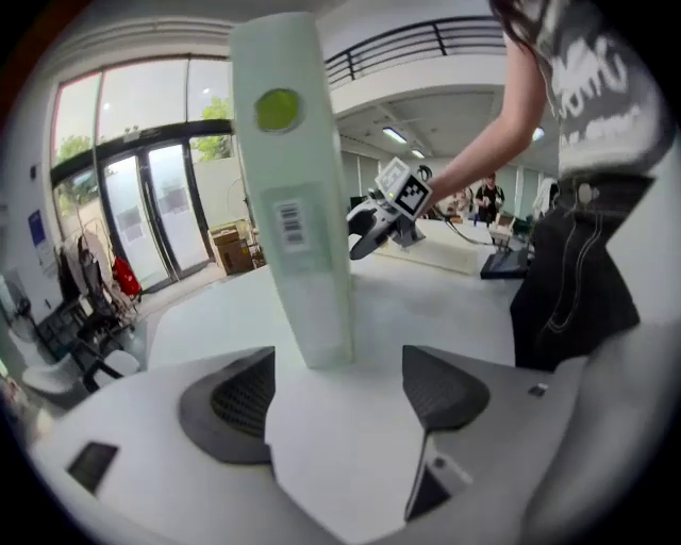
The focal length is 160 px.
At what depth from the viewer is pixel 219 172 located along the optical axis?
2.272 m

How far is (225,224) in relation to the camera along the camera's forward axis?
102.96 inches

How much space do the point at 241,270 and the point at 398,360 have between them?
2724mm

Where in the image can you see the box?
(293, 213)

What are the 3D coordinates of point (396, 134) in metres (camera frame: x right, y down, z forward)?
(1.285, -3.126, 2.948)

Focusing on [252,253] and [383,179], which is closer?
[383,179]

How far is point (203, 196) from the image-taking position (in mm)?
2184

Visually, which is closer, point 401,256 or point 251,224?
point 401,256

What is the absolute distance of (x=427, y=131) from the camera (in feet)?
10.610

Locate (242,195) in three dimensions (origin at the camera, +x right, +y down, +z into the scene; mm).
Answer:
(-1928, -1442, 2665)

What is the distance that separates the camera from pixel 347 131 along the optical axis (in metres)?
3.510

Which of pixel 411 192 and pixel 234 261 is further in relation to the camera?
pixel 234 261

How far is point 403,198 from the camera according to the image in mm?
233

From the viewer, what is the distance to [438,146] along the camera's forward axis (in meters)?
4.146

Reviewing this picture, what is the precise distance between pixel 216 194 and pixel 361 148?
15.303ft

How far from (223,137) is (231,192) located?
3.657ft

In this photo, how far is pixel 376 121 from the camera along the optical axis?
288.1 cm

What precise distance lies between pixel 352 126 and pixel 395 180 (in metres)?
4.478
